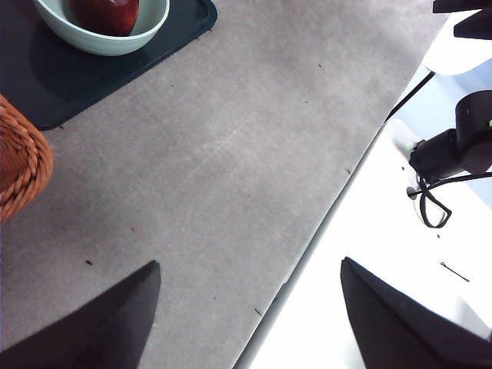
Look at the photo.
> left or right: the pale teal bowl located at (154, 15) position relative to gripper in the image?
left
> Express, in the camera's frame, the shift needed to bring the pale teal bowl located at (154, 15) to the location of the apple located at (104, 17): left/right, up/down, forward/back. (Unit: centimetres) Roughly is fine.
left 4, down 2, back 3
